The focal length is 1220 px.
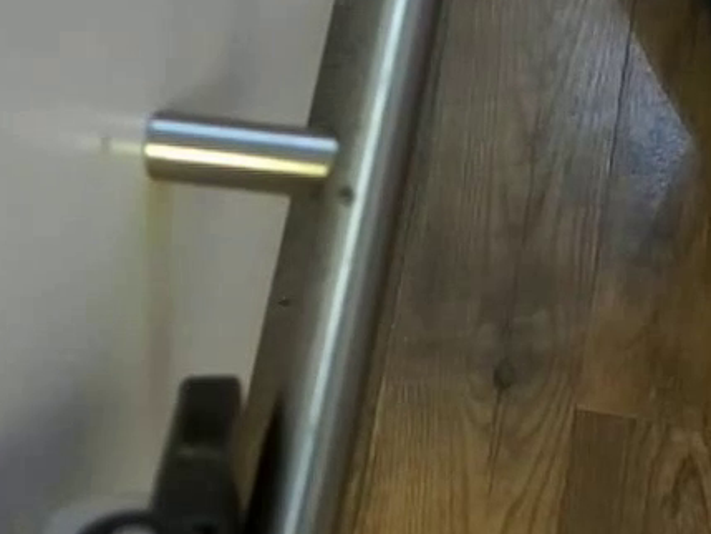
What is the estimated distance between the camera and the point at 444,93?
1022mm

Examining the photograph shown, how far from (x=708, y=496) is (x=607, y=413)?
0.311 ft

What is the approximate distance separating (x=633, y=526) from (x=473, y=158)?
32.0 cm

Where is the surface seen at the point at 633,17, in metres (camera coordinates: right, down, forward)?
(0.233, -0.208, 1.025)

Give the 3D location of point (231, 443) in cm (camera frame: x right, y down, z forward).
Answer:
(-1.4, 2.0, 13.9)

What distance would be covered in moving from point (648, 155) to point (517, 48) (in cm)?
14.3

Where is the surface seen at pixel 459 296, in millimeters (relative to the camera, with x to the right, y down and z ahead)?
(83, 23, 965)

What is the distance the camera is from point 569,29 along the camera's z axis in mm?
1028

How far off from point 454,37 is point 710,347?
0.336 m

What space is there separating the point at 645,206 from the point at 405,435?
26.4cm

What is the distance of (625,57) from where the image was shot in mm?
1014

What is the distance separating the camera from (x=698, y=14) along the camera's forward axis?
3.345 ft

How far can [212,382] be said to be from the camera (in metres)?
0.149

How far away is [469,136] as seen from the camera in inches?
39.66

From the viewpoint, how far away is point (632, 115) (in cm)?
99.6

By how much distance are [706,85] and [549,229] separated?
17.9 centimetres

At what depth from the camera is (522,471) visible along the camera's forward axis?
91.5 cm

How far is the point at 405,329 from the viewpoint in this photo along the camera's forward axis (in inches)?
37.90
